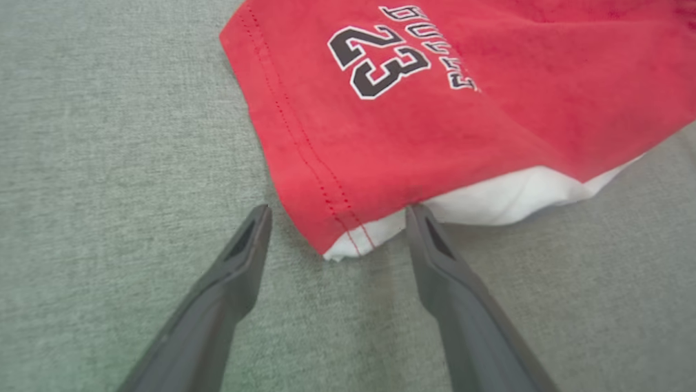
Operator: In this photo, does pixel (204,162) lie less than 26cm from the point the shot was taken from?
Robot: Yes.
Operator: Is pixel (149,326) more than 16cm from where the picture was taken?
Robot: No.
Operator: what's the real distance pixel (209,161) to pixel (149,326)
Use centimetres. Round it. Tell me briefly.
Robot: The distance of pixel (209,161) from pixel (149,326) is about 6cm.
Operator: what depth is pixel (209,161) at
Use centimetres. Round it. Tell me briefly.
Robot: Pixel (209,161) has a depth from the camera of 13cm.
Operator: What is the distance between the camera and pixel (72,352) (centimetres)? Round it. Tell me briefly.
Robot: From the lens, pixel (72,352) is about 9cm away.
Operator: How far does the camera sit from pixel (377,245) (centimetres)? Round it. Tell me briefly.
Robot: Relative to the camera, pixel (377,245) sits at a depth of 12cm.
